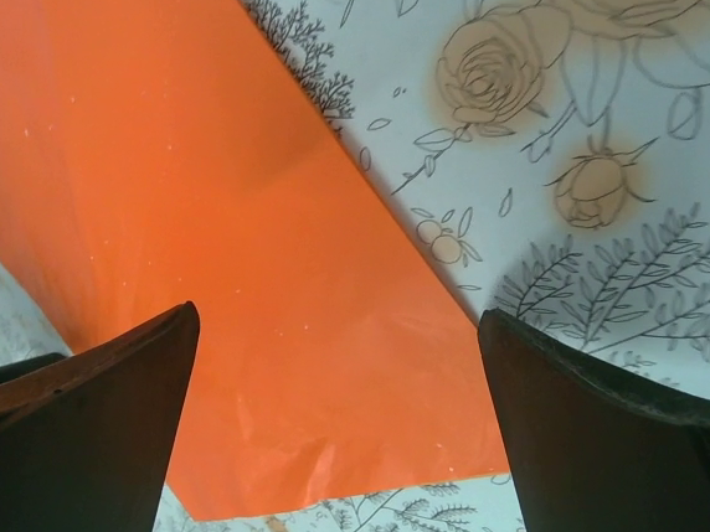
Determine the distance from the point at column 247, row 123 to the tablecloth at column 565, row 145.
That's roughly 10.4 cm.
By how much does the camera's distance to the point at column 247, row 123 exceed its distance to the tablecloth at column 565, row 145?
I'd say 4.8 cm.
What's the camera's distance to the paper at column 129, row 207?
It's roughly 23.0 cm from the lens.
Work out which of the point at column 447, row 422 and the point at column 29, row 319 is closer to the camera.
Closer: the point at column 447, row 422
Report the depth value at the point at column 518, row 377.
Around 11.8 cm.
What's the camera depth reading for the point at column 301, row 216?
17.6 cm from the camera.
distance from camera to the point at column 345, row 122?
That's 14.9 cm.
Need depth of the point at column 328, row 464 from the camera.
The depth is 23.6 cm.
